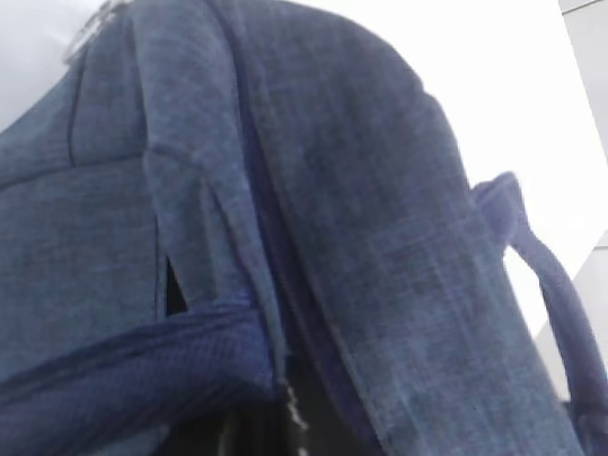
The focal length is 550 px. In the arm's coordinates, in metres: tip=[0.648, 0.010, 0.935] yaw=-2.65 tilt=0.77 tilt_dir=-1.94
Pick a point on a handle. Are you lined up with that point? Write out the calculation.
Handle: at (56, 419)
Going straight down, the gripper lands at: (32, 351)
Offset right in the picture ≈ -0.046 m (as if seen from straight overhead; perspective puts the point's pixel right of the landing spot)
Offset up in the picture ≈ 0.002 m
Picture right, in the arm's axes = (cos(yaw), sin(yaw)) = (cos(-2.65), sin(-2.65)) = (-0.882, -0.472)
Picture up, in the arm's axes = (-sin(yaw), cos(yaw)) = (0.472, -0.882)
Move = offset right × picture right + offset up × picture up = -0.046 × (-0.882, -0.472) + 0.002 × (0.472, -0.882) = (0.042, 0.020) m
New position = tip + move = (0.648, 0.010) + (0.042, 0.020) = (0.690, 0.030) m
Distance to move = √(0.042² + 0.020²) = 0.047 m
Lined up (within 0.02 m)? 0.047 ≥ 0.02, so no
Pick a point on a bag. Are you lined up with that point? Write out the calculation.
Bag: at (360, 203)
Going straight down, the gripper lands at: (32, 351)
Offset right in the picture ≈ 0.017 m
Offset up in the picture ≈ 0.043 m
Picture right, in the arm's axes = (cos(yaw), sin(yaw)) = (cos(-2.65), sin(-2.65)) = (-0.882, -0.472)
Picture up, in the arm's axes = (-sin(yaw), cos(yaw)) = (0.472, -0.882)
Move = offset right × picture right + offset up × picture up = 0.017 × (-0.882, -0.472) + 0.043 × (0.472, -0.882) = (0.005, -0.046) m
New position = tip + move = (0.648, 0.010) + (0.005, -0.046) = (0.653, -0.036) m
Distance to move = √(0.005² + (-0.046)²) = 0.046 m
Lined up (within 0.02 m)? 0.046 ≥ 0.02, so no
